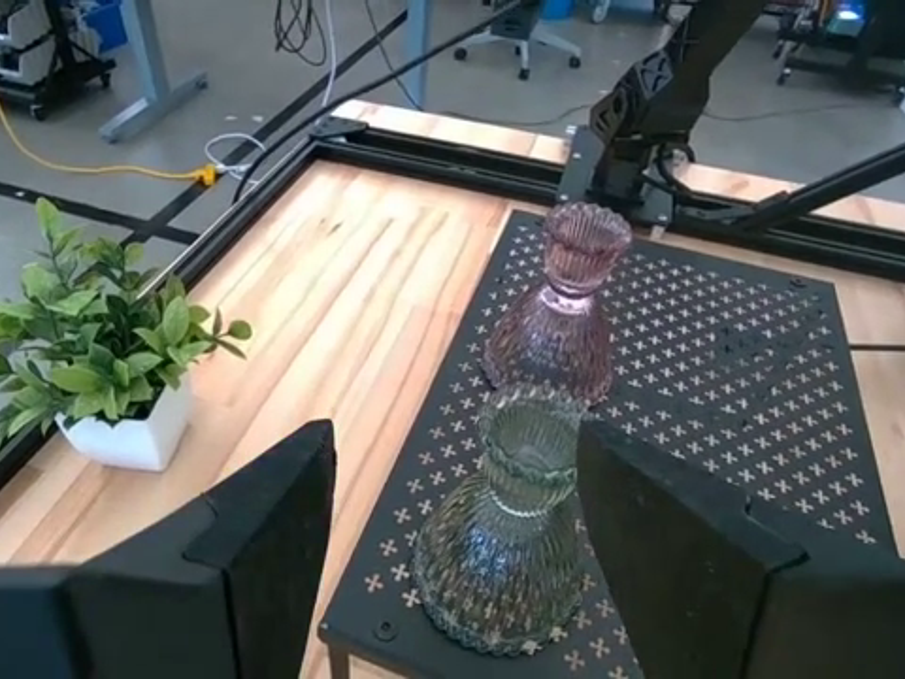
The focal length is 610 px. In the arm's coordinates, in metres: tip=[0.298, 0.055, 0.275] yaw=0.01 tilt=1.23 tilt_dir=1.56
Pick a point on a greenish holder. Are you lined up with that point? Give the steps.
Greenish holder: pixel (510, 529)
Where the gripper would land if lowered vertically: below the picture
Offset right in the picture ~ 0.032 m
Offset up in the picture ~ 0.052 m
Picture right, in the arm's axes = (cos(yaw), sin(yaw)) = (cos(0.01), sin(0.01)) = (1.000, 0.010)
Picture up, in the arm's axes = (-sin(yaw), cos(yaw)) = (-0.010, 1.000)
Move = offset right * picture right + offset up * picture up = 0.032 * (1.000, 0.010) + 0.052 * (-0.010, 1.000) = (0.031, 0.052) m
New position = tip + move = (0.298, 0.055) + (0.031, 0.052) = (0.329, 0.107) m
Length of the move = sqrt(0.031**2 + 0.052**2) = 0.061 m
Lined up (within 0.02 m)? 0.061 >= 0.02, so no
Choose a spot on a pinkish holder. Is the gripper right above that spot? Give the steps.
Pinkish holder: pixel (562, 310)
Where the gripper would land if lowered vertically: below the picture
Offset right in the picture ~ 0.072 m
Offset up in the picture ~ 0.170 m
Picture right, in the arm's axes = (cos(yaw), sin(yaw)) = (cos(0.01), sin(0.01)) = (1.000, 0.010)
Picture up, in the arm's axes = (-sin(yaw), cos(yaw)) = (-0.010, 1.000)
Move = offset right * picture right + offset up * picture up = 0.072 * (1.000, 0.010) + 0.170 * (-0.010, 1.000) = (0.070, 0.171) m
New position = tip + move = (0.298, 0.055) + (0.070, 0.171) = (0.368, 0.226) m
Length of the move = sqrt(0.070**2 + 0.171**2) = 0.185 m
Lined up (within 0.02 m)? 0.185 >= 0.02, so no
